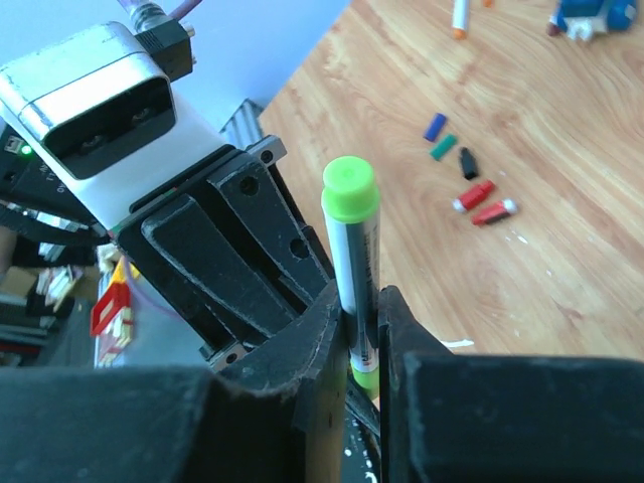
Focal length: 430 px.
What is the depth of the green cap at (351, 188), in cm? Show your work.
Real size ≈ 1.4 cm
Opposite edges: (351, 156), (351, 223)
Apparent size = 223 - 156 = 67 px
Depth = focal length · real size / apparent size = 430 · 1.4 / 67 = 9.0 cm
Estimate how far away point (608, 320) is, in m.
0.307
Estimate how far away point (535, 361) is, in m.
0.034
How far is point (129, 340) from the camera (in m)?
0.794
